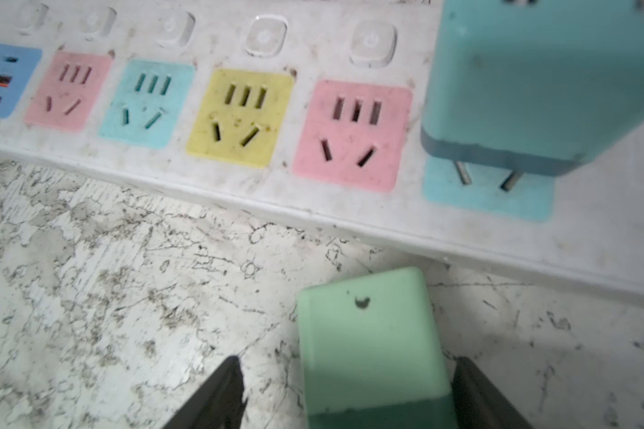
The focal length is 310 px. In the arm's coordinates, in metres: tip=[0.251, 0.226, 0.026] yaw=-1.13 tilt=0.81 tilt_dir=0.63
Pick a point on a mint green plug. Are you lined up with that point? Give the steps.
Mint green plug: at (374, 346)
Going straight down, the gripper lands at: (353, 378)
Gap right in the image ~ 0.008 m
Gap up in the image ~ 0.010 m
Image right, in the arm's axes = (cos(yaw), sin(yaw)) = (cos(-1.13), sin(-1.13)) = (0.427, -0.904)
Image up, in the arm's axes = (-sin(yaw), cos(yaw)) = (0.904, 0.427)
Move = gap right * image right + gap up * image up = 0.008 * (0.427, -0.904) + 0.010 * (0.904, 0.427) = (0.012, -0.003) m
Goal = tip + move = (0.251, 0.226) + (0.012, -0.003) = (0.263, 0.223) m
Length of the move = sqrt(0.012**2 + (-0.003)**2) = 0.012 m
Lined up (within 0.02 m)? 0.012 < 0.02, so yes
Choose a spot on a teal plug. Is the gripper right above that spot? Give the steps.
Teal plug: at (579, 55)
Going straight down, the gripper lands at: (353, 378)
Gap right in the image ~ 0.046 m
Gap up in the image ~ 0.052 m
Image right, in the arm's axes = (cos(yaw), sin(yaw)) = (cos(-1.13), sin(-1.13)) = (0.427, -0.904)
Image up, in the arm's axes = (-sin(yaw), cos(yaw)) = (0.904, 0.427)
Move = gap right * image right + gap up * image up = 0.046 * (0.427, -0.904) + 0.052 * (0.904, 0.427) = (0.067, -0.019) m
Goal = tip + move = (0.251, 0.226) + (0.067, -0.019) = (0.318, 0.207) m
Length of the move = sqrt(0.067**2 + (-0.019)**2) = 0.070 m
Lined up (within 0.02 m)? 0.070 >= 0.02, so no
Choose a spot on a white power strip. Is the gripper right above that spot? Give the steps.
White power strip: at (636, 231)
Going straight down, the gripper lands at: (353, 378)
Gap right in the image ~ 0.076 m
Gap up in the image ~ 0.037 m
Image right, in the arm's axes = (cos(yaw), sin(yaw)) = (cos(-1.13), sin(-1.13)) = (0.427, -0.904)
Image up, in the arm's axes = (-sin(yaw), cos(yaw)) = (0.904, 0.427)
Move = gap right * image right + gap up * image up = 0.076 * (0.427, -0.904) + 0.037 * (0.904, 0.427) = (0.066, -0.053) m
Goal = tip + move = (0.251, 0.226) + (0.066, -0.053) = (0.317, 0.173) m
Length of the move = sqrt(0.066**2 + (-0.053)**2) = 0.085 m
Lined up (within 0.02 m)? 0.085 >= 0.02, so no
